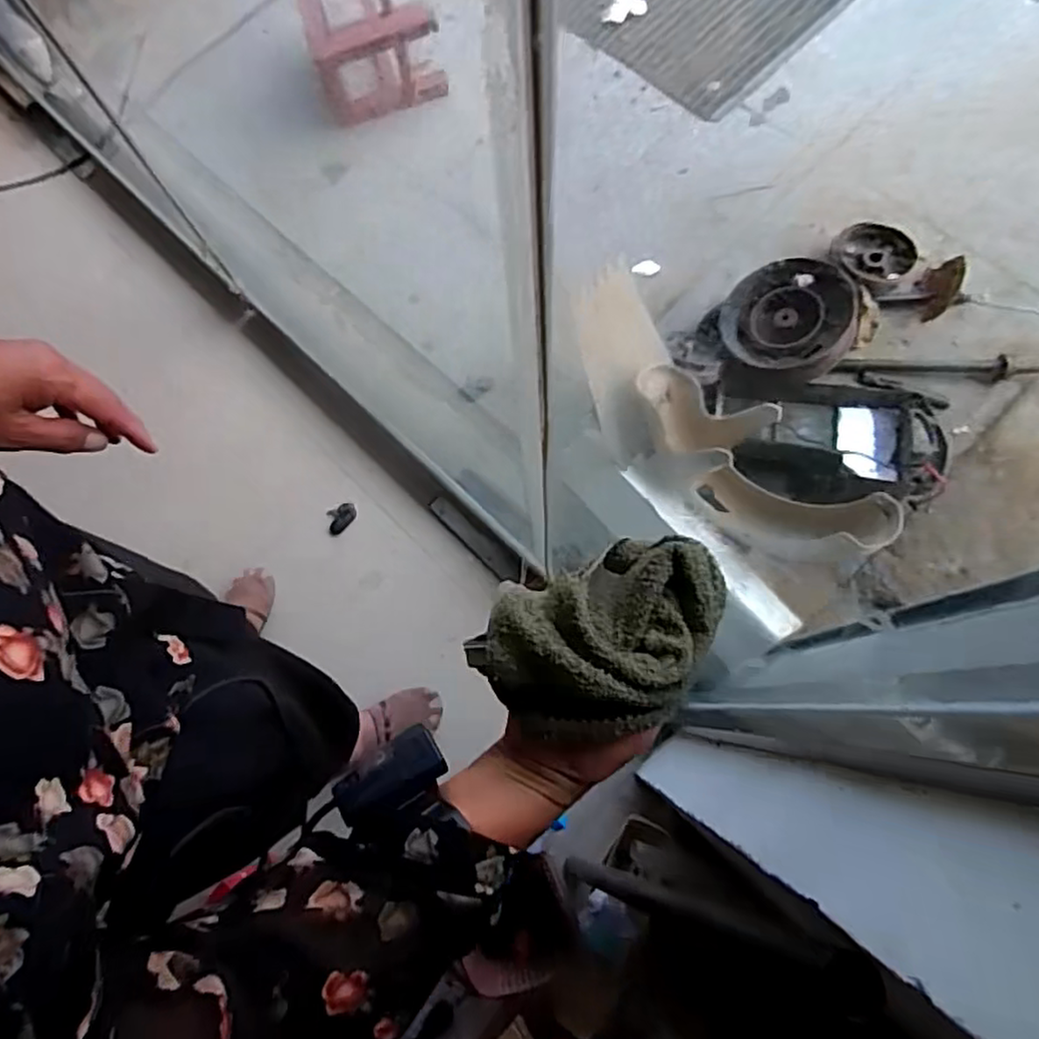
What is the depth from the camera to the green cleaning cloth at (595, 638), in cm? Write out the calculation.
Edges: (465, 643), (713, 643)
Actual size parallel to the image plane ≈ 16.2 cm
Size in pixels = 713 − 465 = 248 px
Focal length ≈ 680 px
Distance = focal length × actual size / size in pixels = 680 × 16.2 / 248 = 44.4 cm
